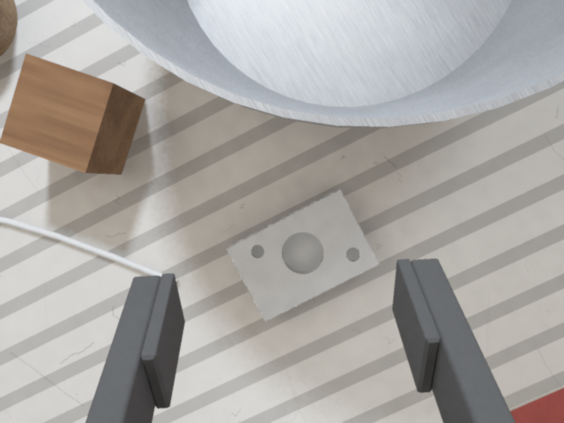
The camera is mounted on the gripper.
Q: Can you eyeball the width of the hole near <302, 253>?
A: 0.9 inches.
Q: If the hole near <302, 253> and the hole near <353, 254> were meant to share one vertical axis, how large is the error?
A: 1.1 inches.
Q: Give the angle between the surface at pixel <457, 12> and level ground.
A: 0°.
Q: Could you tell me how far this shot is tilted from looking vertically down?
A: 5°.
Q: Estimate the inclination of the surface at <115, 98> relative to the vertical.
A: 0°.
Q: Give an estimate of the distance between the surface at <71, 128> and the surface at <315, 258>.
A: 5.6 inches.
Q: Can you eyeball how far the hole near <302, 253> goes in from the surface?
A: 0.3 inches.
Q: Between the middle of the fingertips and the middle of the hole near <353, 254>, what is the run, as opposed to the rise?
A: 1.2 inches.
